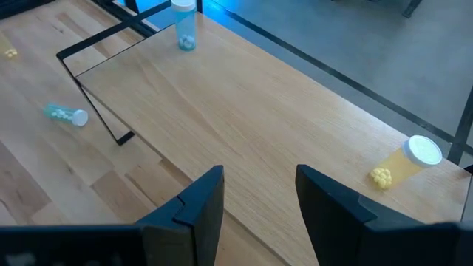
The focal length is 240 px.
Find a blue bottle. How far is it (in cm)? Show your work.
Pixel: (188, 19)
Opposite edges: (175, 25), (195, 25)
Size in pixels = 195 - 175 = 20 px
Actual size: about 2.4 cm
Distance from the camera = focal length * actual size / size in pixels = 240 * 2.4 / 20 = 28.8 cm
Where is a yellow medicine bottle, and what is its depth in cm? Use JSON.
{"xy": [417, 155], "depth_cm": 18.3}
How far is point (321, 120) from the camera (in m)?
0.273
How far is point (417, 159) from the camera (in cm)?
18.2
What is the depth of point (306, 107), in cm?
28.1
